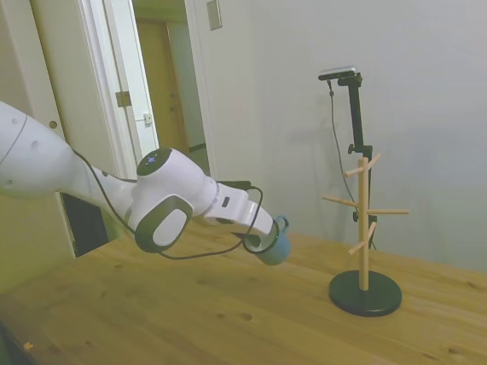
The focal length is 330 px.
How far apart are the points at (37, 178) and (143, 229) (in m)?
0.180
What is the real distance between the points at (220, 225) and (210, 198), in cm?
11.1
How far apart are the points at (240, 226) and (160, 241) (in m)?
0.169
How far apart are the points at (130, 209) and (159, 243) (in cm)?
8.0
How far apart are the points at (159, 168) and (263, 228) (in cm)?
23.1
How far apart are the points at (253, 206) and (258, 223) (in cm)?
3.4
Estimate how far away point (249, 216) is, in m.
0.623
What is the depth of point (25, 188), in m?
0.430
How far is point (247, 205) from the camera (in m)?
0.632
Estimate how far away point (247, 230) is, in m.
0.667
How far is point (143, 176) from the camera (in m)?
0.557
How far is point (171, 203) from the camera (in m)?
0.560
